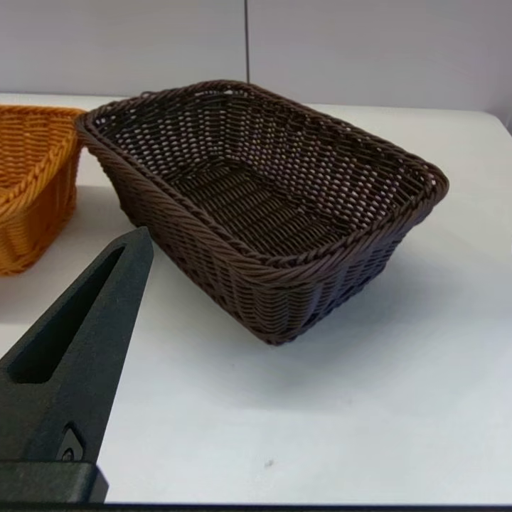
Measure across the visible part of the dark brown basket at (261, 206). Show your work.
Real size ≈ 18.6 cm
Edge pixels: (174, 262), (305, 106)
Size in the image = √((305 − 174)² + (262 − 106)²) = 204 px
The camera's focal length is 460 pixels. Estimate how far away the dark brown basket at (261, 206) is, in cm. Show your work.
Depth = focal length × real size ÷ size in the image = 460 × 18.6 ÷ 204 = 41.9 cm
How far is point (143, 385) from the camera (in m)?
0.298
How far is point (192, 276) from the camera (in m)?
0.367
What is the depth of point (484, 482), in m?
0.253
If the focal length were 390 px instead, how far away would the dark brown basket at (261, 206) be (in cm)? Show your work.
Depth = focal length × real size ÷ size in the image = 390 × 18.6 ÷ 204 = 35.6 cm
